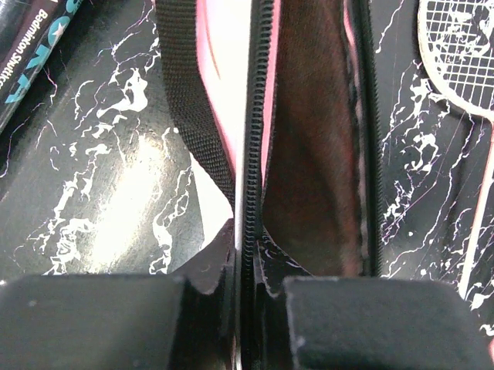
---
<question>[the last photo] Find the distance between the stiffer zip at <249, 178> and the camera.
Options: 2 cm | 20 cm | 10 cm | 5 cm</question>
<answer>10 cm</answer>
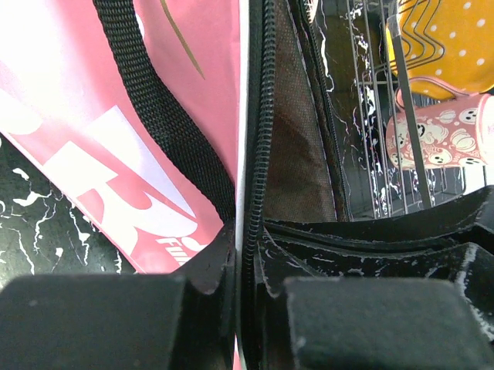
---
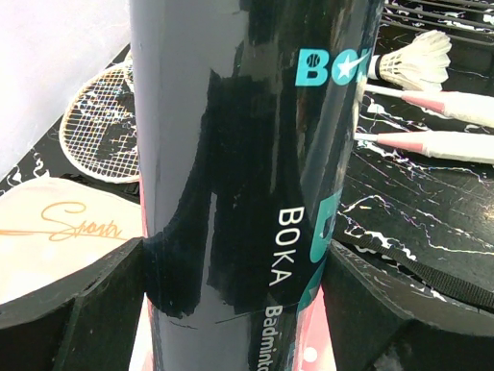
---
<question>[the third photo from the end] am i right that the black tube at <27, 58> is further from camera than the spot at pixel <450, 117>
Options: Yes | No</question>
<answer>No</answer>
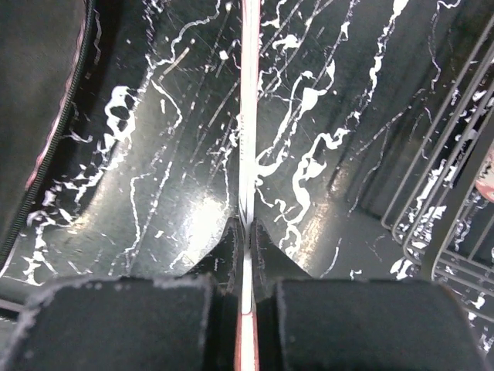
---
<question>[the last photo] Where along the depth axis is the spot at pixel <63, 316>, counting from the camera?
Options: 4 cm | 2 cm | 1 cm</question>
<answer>4 cm</answer>
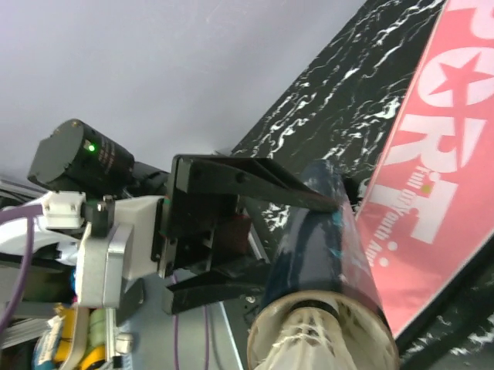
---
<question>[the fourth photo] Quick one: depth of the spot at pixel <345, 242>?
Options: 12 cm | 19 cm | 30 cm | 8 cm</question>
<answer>30 cm</answer>
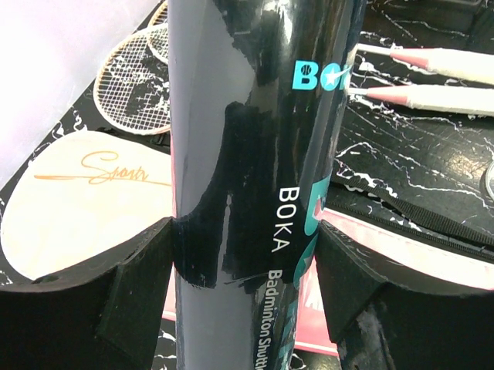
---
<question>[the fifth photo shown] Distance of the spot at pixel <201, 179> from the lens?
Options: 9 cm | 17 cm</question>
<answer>17 cm</answer>
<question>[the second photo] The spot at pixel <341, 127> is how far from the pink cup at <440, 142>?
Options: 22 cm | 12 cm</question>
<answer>12 cm</answer>
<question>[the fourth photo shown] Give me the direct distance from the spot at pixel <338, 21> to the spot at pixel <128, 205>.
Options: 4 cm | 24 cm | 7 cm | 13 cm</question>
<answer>24 cm</answer>
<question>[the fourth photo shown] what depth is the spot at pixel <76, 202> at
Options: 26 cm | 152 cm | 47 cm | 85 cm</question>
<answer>26 cm</answer>
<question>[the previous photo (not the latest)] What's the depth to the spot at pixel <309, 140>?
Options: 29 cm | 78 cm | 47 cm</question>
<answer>47 cm</answer>
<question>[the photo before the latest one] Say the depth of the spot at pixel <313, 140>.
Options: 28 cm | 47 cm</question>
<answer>47 cm</answer>
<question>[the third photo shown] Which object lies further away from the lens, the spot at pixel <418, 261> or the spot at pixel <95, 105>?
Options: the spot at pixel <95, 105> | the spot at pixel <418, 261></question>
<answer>the spot at pixel <95, 105></answer>
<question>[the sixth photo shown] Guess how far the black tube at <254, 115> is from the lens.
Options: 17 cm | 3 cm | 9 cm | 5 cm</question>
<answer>9 cm</answer>
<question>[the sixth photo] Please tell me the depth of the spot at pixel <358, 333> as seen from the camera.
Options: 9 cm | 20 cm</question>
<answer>9 cm</answer>
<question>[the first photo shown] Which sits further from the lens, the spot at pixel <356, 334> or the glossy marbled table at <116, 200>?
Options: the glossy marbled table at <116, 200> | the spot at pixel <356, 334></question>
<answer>the glossy marbled table at <116, 200></answer>
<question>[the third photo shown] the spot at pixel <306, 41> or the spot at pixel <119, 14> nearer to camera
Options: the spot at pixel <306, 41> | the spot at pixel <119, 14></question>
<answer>the spot at pixel <306, 41></answer>
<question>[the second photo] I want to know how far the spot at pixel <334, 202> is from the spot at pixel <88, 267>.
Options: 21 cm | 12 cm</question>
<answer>21 cm</answer>
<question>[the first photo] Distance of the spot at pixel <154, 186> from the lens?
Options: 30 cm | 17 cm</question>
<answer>30 cm</answer>
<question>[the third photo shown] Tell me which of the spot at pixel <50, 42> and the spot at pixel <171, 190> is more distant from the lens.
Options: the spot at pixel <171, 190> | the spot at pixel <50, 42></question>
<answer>the spot at pixel <50, 42></answer>
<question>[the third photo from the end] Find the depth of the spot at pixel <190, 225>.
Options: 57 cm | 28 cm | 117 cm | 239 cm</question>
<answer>28 cm</answer>
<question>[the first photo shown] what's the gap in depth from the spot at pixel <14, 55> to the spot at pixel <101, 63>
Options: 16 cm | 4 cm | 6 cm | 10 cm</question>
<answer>4 cm</answer>
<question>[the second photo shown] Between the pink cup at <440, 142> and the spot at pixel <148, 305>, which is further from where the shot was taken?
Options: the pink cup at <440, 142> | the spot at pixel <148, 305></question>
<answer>the pink cup at <440, 142></answer>
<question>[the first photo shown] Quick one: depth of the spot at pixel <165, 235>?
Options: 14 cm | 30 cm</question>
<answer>30 cm</answer>
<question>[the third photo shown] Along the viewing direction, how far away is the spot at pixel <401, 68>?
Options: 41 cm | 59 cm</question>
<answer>41 cm</answer>
